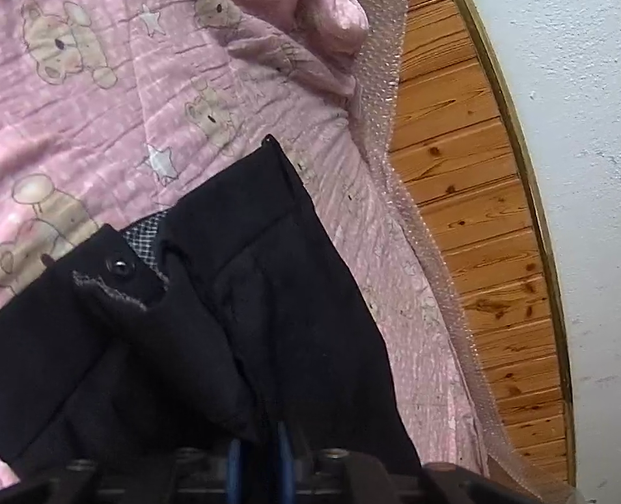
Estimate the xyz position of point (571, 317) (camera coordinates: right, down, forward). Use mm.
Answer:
(475, 102, 777)

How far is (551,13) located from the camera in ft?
1.791

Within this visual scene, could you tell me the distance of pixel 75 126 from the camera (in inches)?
8.21

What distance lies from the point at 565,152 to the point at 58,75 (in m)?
0.669

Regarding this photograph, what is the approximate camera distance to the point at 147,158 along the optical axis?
0.836 feet

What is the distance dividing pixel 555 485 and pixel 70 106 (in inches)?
49.96

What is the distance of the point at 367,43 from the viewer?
0.575 metres

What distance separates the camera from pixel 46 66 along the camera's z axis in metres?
0.199

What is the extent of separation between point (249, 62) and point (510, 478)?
1.085 m

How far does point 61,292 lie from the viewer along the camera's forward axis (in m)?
0.163

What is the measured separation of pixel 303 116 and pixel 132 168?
11.81 inches

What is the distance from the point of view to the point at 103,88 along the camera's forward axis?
0.236m

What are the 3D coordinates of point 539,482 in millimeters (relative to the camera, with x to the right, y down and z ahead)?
(598, 555, 1021)

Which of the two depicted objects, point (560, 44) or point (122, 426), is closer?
point (122, 426)

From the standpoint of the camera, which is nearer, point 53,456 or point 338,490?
point 338,490

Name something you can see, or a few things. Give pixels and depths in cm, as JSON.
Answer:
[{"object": "wooden floor", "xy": [467, 204], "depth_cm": 71.6}]

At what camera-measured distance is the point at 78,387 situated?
156 millimetres

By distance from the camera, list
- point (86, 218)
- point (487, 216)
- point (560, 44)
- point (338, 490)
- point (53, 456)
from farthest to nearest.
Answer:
point (487, 216)
point (560, 44)
point (86, 218)
point (53, 456)
point (338, 490)
